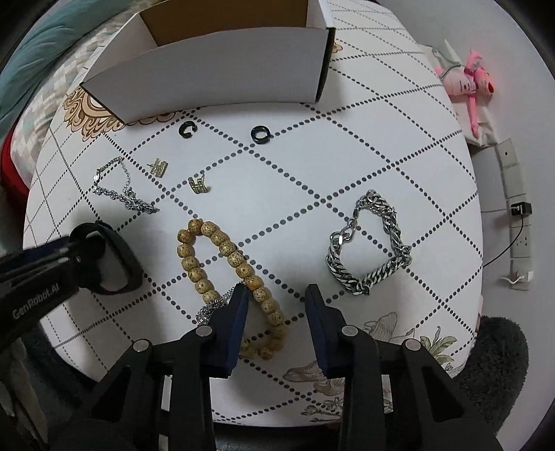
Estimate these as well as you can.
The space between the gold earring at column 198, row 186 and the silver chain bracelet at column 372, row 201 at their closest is 8.5 cm.
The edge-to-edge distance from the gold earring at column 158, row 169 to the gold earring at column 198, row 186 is 2.3 cm.
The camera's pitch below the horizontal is 82°.
